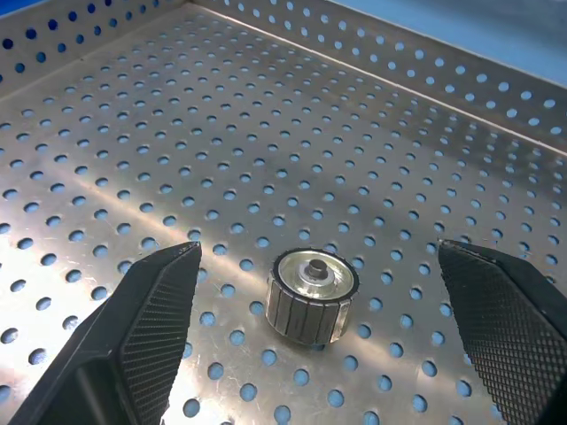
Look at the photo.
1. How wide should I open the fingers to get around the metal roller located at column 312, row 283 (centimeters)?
3.4 cm
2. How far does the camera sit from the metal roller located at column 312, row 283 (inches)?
5.5 in
